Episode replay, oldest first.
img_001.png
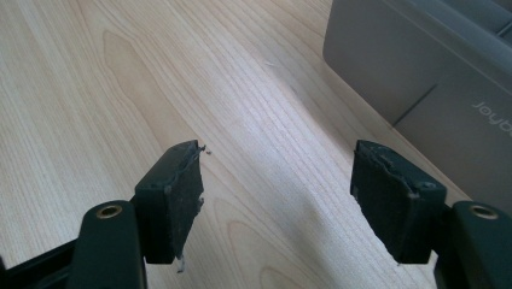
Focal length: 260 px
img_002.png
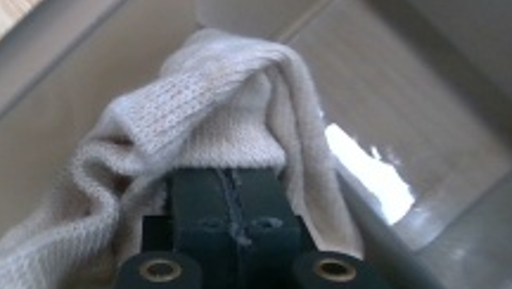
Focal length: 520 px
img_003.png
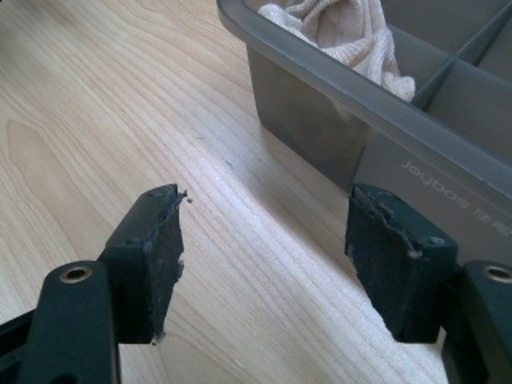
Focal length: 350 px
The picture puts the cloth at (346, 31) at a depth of 15.7 centimetres.
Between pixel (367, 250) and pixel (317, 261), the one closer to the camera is pixel (367, 250).
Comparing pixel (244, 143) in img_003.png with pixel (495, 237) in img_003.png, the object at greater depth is pixel (244, 143) in img_003.png.
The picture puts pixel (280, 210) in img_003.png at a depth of 17.9 centimetres.
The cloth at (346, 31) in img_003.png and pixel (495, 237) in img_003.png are 10.3 centimetres apart.
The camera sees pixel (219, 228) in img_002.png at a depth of 7.9 centimetres.
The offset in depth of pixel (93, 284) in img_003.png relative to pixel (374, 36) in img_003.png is -9.3 centimetres.
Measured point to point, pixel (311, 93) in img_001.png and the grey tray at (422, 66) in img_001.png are 6.9 centimetres apart.
